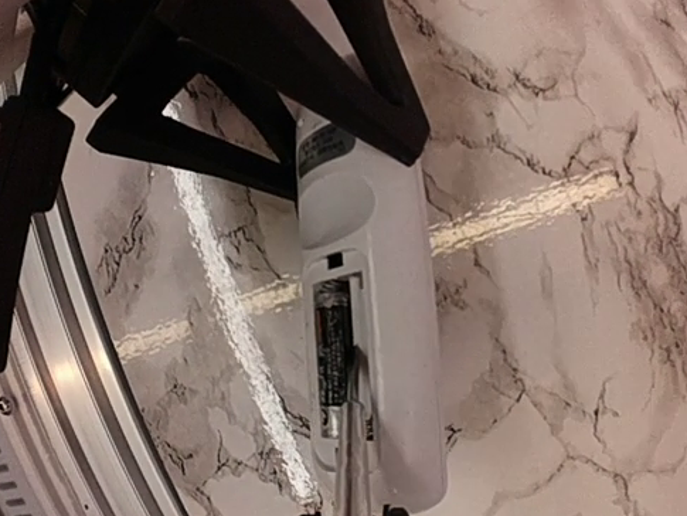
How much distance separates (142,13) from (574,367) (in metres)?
0.197

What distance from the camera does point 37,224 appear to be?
0.203 meters

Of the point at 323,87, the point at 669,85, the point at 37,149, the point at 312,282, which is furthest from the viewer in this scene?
the point at 669,85

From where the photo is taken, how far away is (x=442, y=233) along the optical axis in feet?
0.622

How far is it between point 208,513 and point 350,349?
13.5 cm

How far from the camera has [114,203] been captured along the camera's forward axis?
19.9 centimetres

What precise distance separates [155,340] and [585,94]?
213 millimetres

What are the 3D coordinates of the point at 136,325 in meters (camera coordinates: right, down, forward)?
(-0.091, 0.029, 0.201)

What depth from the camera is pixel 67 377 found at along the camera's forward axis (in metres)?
0.205

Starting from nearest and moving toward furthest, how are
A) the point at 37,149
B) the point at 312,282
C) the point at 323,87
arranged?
1. the point at 37,149
2. the point at 323,87
3. the point at 312,282

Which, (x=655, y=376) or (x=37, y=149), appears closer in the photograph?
(x=37, y=149)

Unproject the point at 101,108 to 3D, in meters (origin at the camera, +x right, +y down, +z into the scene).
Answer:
(-0.110, -0.069, 0.198)

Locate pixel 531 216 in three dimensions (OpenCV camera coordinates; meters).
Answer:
(0.076, -0.017, 0.187)

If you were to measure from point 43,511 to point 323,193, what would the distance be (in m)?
0.236

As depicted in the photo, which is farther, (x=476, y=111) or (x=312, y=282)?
(x=476, y=111)

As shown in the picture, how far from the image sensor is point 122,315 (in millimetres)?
201

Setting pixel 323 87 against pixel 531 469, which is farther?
pixel 531 469

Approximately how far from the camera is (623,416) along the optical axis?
186 millimetres

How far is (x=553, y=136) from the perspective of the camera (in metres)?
0.184

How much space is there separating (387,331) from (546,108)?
123mm

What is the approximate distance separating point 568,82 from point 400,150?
10.6 cm

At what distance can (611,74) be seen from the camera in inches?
7.12

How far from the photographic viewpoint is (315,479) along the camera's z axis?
0.650ft
